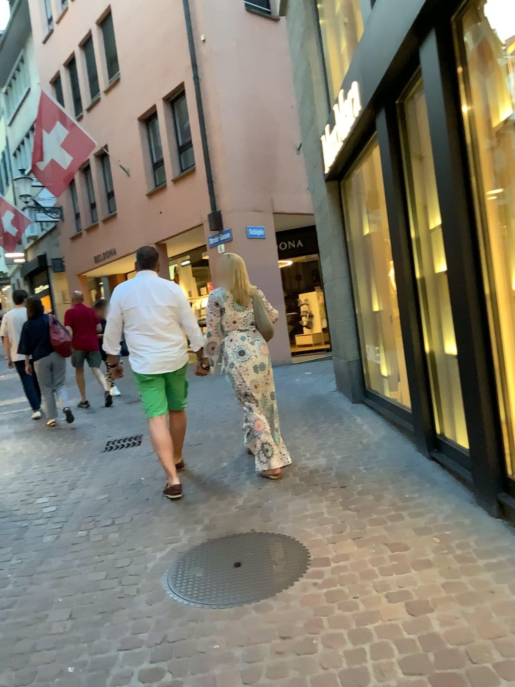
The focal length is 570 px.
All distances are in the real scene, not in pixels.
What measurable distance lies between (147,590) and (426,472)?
1.92 meters

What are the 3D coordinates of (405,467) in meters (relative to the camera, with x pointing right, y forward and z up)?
(1.01, 3.83, -0.89)

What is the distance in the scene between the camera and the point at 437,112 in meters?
2.88

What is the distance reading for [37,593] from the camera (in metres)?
2.80

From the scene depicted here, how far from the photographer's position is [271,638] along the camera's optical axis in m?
2.17

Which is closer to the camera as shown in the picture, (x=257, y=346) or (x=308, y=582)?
(x=308, y=582)

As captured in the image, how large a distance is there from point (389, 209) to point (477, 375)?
1552 mm

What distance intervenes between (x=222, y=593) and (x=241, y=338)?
1.98 m

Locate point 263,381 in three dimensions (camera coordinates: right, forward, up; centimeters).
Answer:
(5, 416, -33)

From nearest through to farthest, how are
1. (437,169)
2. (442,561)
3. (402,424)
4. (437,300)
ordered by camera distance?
1. (442,561)
2. (437,169)
3. (437,300)
4. (402,424)

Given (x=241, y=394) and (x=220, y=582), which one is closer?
(x=220, y=582)

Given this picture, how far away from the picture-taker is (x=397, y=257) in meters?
3.97

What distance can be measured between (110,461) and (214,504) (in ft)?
5.37

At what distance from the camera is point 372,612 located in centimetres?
224

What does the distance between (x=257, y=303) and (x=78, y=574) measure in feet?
7.18

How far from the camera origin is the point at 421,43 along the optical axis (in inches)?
117

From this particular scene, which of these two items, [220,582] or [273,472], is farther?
[273,472]

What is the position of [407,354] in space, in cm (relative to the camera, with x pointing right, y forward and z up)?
(110, 409, -13)

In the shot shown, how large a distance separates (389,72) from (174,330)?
216 centimetres

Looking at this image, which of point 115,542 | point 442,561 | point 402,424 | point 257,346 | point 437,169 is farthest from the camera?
point 402,424

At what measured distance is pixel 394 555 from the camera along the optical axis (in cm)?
265

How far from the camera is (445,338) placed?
12.3 ft

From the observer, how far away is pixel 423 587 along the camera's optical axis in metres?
2.35
